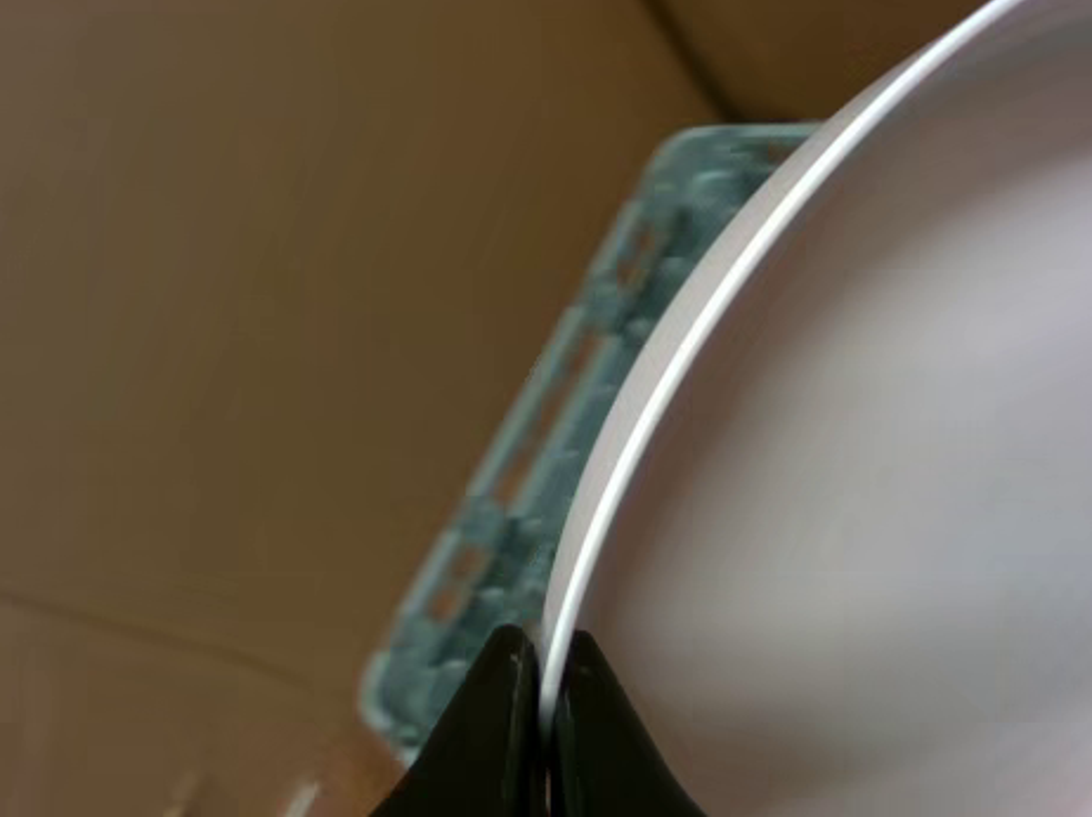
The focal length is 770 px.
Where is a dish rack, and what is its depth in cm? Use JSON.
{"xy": [481, 582], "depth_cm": 57.2}
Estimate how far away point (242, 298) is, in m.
0.517
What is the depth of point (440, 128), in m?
0.589
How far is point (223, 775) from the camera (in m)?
0.593
